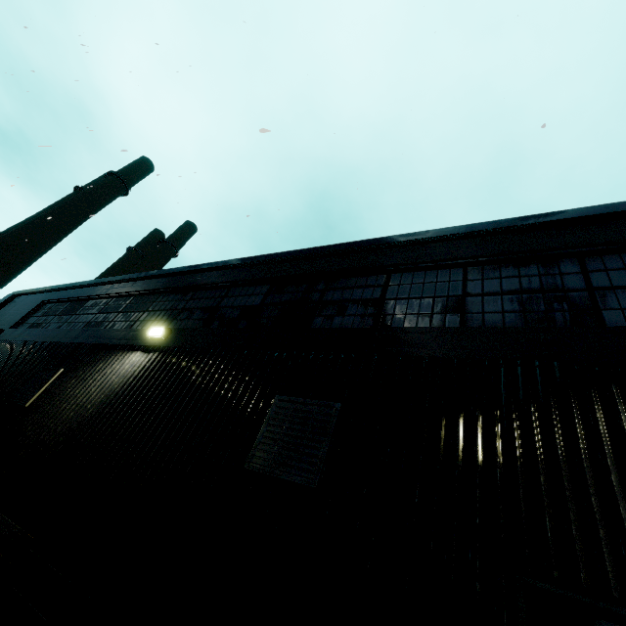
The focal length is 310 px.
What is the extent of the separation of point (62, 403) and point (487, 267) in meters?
8.50

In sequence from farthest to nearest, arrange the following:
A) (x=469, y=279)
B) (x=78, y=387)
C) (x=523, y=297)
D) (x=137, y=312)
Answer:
(x=137, y=312), (x=78, y=387), (x=469, y=279), (x=523, y=297)

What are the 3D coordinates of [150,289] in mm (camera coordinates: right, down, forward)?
(-4723, -695, 9078)

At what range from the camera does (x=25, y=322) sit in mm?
11734

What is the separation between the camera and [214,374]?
5.33 metres

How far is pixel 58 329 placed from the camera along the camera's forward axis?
9570 mm

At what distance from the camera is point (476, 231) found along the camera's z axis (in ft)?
17.1

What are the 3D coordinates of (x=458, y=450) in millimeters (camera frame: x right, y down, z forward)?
(1446, 1368, 3115)

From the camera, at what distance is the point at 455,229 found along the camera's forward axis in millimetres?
5422

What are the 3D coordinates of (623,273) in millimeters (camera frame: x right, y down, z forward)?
(3934, -502, 3965)

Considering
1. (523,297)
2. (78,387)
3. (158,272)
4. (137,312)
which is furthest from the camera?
(158,272)

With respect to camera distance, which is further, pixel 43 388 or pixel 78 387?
pixel 43 388

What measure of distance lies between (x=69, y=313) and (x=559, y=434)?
13085mm

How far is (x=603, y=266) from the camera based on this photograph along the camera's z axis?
4145mm

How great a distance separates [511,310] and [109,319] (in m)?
9.80

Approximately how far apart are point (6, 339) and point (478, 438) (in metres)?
14.3

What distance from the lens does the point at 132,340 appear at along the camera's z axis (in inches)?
286

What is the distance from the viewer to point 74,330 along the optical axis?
9.02m

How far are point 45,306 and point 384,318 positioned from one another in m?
13.7

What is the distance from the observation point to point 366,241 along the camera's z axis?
622 cm

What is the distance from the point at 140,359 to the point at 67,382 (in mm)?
2047

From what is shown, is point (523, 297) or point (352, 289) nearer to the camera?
point (523, 297)

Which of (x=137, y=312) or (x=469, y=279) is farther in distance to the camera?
(x=137, y=312)
